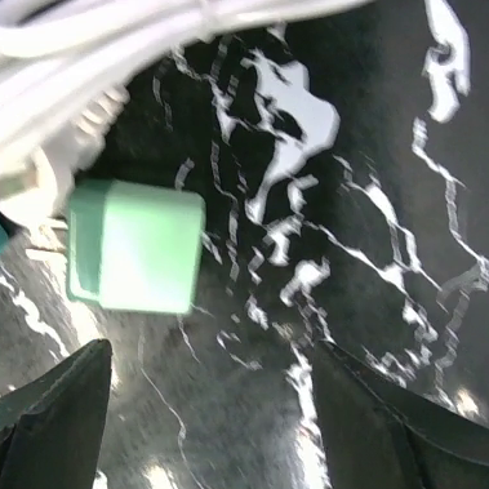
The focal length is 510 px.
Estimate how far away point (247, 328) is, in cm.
21.2
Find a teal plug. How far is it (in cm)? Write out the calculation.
Location: (134, 241)
Opposite edges: (67, 239), (199, 255)
Size in pixels = √((199 − 67)² + (255 − 239)²) = 133 px
Physical size ≈ 4.4 cm
Depth = focal length × physical size / size in pixels = 510 × 4.4 / 133 = 16.9 cm
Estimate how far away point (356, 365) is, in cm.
12.1
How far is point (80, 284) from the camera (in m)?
0.17
